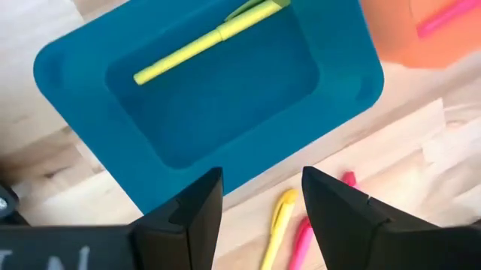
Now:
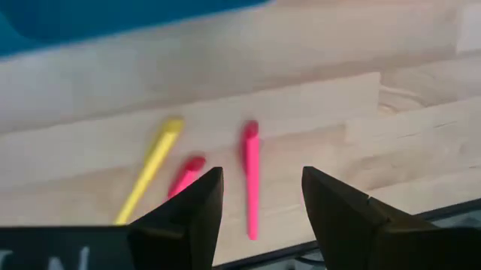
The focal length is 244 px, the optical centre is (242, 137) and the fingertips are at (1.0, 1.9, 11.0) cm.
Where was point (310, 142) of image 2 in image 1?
[397, 172]
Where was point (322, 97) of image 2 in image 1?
[398, 133]
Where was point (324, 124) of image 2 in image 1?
[404, 154]
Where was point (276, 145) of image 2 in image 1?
[371, 184]
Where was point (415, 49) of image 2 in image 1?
[466, 70]
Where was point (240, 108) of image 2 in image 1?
[336, 163]
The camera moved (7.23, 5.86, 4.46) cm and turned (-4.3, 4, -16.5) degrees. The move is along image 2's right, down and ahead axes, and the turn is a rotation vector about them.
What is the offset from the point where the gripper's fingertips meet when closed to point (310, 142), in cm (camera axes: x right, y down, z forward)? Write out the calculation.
In image 1: (397, 172)
Lens distortion: small
Without the rotation = (397, 172) rotated by (4.3, -4, 16.5) degrees = (360, 191)
Disparity in x = 360 − 310 = 50 px
Pixels from centre = 360 − 242 = 118 px
Depth = (focal length × move right − pixels from centre × move ahead) ÷ disparity = (244 × 7.23 − 118 × 4.46) ÷ 50 = (1764.12 − 526.28) ÷ 50 = 1237.84 ÷ 50 = 24.8 cm
Right of the camera = (x − centre x) × depth ÷ focal length = (310 − 242) × 24.8 ÷ 244 = 6.9 cm
Down from the camera = (y − centre y) × depth ÷ focal length = (142 − 137) × 24.8 ÷ 244 = 0.5 cm
From the fingertips = (right, down, depth) − fingertips = (6.9, 0.5, 24.8) − (1.0, 1.9, 11.0) = (5.9, -1.4, 13.8) cm
Between the fingers? no
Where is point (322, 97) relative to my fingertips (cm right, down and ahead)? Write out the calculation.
In image 1: (398, 133)
Lens distortion: small
Without the rotation = (398, 133) rotated by (4.3, -4, 16.5) degrees = (372, 156)
Disparity in y = 156 − 97 = 59 px
Pixels from centre = 156 − 137 = 19 px
Depth = (focal length × move down − pixels from centre × move ahead) ÷ disparity = (244 × 5.86 − 19 × 4.46) ÷ 59 = (1429.84 − 84.74) ÷ 59 = 1345.1 ÷ 59 = 22.8 cm
Right of the camera = (x − centre x) × depth ÷ focal length = (322 − 242) × 22.8 ÷ 244 = 7.5 cm
Down from the camera = (y − centre y) × depth ÷ focal length = (97 − 137) × 22.8 ÷ 244 = -3.7 cm
From the fingertips = (right, down, depth) − fingertips = (7.5, -3.7, 22.8) − (1.0, 1.9, 11.0) = (6.5, -5.6, 11.8) cm
Between the fingers? no
